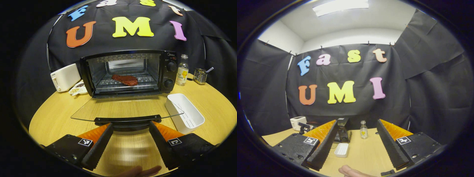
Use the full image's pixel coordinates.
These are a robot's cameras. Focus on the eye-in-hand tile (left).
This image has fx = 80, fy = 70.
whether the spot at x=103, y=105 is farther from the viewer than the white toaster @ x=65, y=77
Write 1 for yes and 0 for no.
0
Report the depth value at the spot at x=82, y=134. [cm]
9.0 cm
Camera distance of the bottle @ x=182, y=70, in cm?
27.1 cm
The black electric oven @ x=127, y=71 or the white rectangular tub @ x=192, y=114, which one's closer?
the white rectangular tub
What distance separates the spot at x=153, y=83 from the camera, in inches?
10.9 in
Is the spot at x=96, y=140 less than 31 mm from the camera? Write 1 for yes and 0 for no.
0
